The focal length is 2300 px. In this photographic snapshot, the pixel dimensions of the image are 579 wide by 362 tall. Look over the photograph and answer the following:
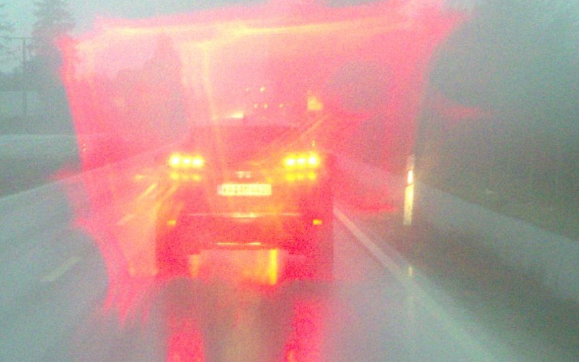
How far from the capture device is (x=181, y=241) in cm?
2150

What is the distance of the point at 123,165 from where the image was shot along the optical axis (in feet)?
70.6

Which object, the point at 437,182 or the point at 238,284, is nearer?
the point at 238,284

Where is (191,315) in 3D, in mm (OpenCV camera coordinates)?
(-912, 1248, 21519)

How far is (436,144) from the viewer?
3469 centimetres

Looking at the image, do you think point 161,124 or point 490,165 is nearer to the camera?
point 161,124

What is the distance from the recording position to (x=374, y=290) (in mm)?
21436

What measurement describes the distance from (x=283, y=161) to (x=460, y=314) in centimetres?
413

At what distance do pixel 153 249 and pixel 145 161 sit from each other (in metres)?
0.82

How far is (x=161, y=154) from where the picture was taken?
2151cm

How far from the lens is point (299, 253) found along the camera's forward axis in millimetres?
21568

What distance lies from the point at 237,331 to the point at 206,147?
174 centimetres

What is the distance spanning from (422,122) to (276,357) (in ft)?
44.0

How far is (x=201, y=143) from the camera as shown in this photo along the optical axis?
21.5 meters

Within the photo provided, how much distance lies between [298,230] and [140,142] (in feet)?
5.55

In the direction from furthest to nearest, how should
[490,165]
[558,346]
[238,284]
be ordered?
[490,165], [238,284], [558,346]

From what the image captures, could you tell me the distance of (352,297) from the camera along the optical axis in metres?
21.4

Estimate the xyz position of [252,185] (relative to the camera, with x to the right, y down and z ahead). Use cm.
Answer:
(-34, 4, 2147)

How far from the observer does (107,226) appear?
21.5 m

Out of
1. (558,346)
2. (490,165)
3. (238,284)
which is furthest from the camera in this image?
(490,165)

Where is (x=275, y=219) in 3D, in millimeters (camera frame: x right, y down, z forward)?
(-132, 357, 21479)

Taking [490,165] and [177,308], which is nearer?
[177,308]

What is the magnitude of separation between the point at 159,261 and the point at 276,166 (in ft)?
4.62
